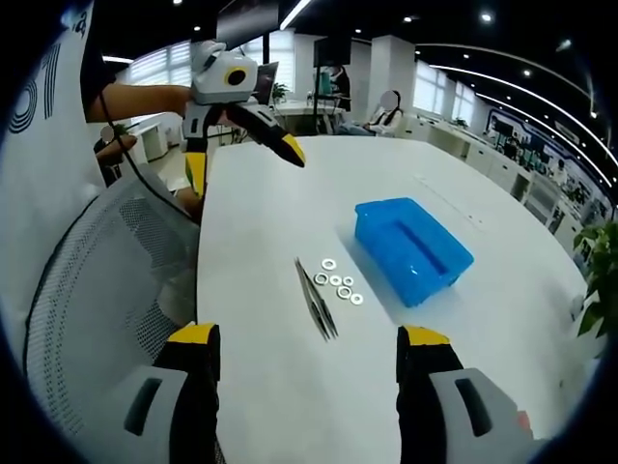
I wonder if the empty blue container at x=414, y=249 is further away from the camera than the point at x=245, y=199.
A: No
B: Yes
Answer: A
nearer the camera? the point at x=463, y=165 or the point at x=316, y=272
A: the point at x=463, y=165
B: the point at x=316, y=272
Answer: B
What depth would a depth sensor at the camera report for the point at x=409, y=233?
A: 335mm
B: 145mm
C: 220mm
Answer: A
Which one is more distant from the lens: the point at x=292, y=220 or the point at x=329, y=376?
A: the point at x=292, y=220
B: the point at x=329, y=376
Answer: A
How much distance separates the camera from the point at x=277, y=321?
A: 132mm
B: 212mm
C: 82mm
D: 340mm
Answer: B
